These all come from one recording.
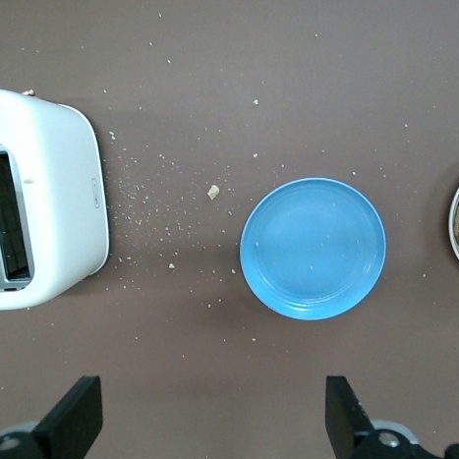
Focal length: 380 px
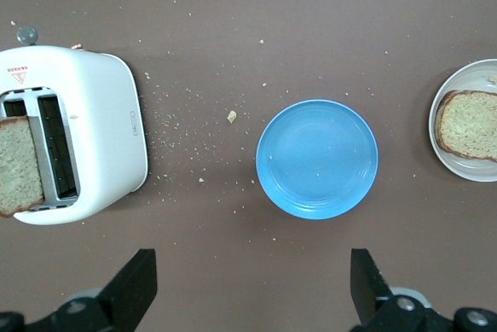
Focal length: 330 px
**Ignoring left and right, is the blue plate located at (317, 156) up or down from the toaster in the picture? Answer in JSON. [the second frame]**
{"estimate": "down"}

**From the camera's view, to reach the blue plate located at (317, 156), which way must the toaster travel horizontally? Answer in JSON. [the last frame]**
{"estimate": "right"}

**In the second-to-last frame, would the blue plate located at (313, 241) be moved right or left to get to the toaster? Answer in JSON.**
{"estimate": "left"}

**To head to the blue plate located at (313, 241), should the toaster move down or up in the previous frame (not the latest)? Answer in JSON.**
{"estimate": "down"}

